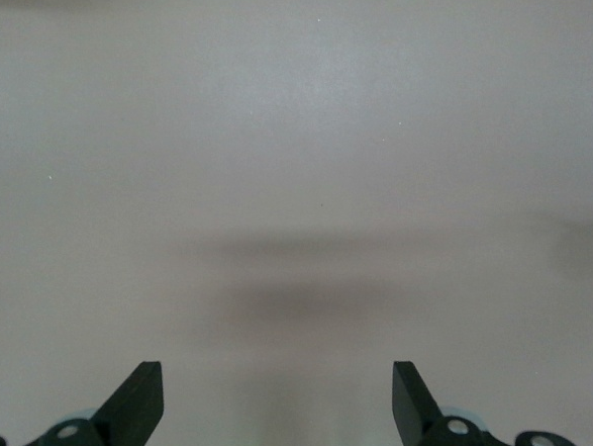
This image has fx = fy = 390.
Q: So how far away from us is pixel (232, 163) in this picture (centimeters)? Round it. Don't use digits.
A: Fifty-five centimetres
Q: Distance, pixel (232, 163) to pixel (86, 183) (centimeters)? Round it. Don't use digits.
A: Twenty-two centimetres
Q: If I'm looking through this camera, how far away is pixel (569, 177) (centimeters)? Round it. Don't use digits.
A: Fifty-three centimetres
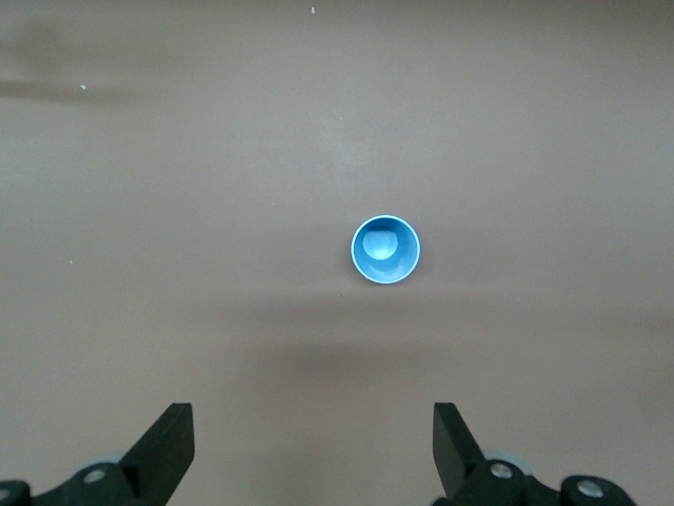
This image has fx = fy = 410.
Q: So how far away from us is pixel (30, 401) in this picture (centimeters)? Round it. Don't use digits.
A: Sixty-two centimetres
Q: Distance, pixel (215, 317) to pixel (224, 19) (centimeters)? Round it. Don't use digits.
A: Forty-one centimetres
Q: If I'm looking through this camera, how far away is pixel (484, 313) (centimeters)? Round it. Don't use digits.
A: Fifty-eight centimetres
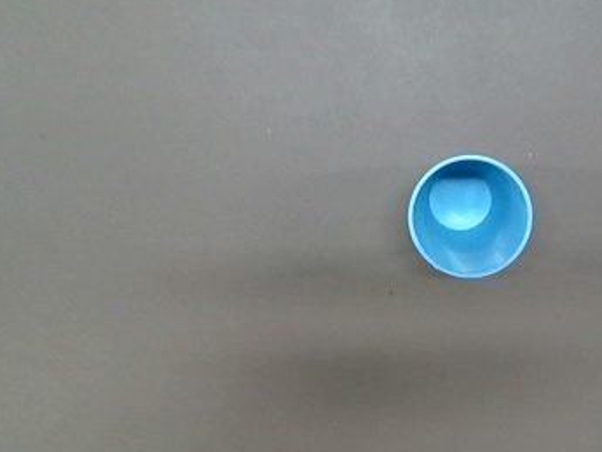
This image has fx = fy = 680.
Q: So how far away from us is pixel (313, 292) in this picture (centimeters)? Round it. Don't use digits.
A: Fifty-five centimetres
Q: Distance, pixel (349, 290) to pixel (42, 255) (centimeters)? Round it. Don't use digits.
A: Twenty-five centimetres
Q: If I'm looking through this camera, how far away is pixel (363, 232) (centimeters)? Round it. Don't use digits.
A: Fifty-four centimetres
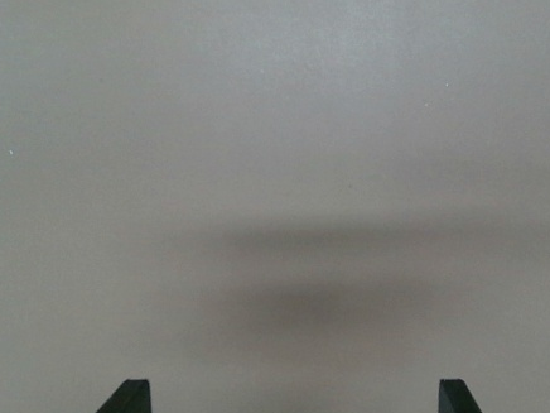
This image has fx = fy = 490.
Q: So how far away from us is pixel (20, 70) in this picture (centimeters)? Round it. Don't use digits.
A: Fifty-eight centimetres
Q: Distance, pixel (273, 390) to pixel (260, 245) (centimeters)? Round it. Don't use digits.
A: Nineteen centimetres
Q: If I'm looking through this camera, how far away is pixel (111, 139) (centimeters)? Round it. Don't use digits.
A: Fifty-eight centimetres
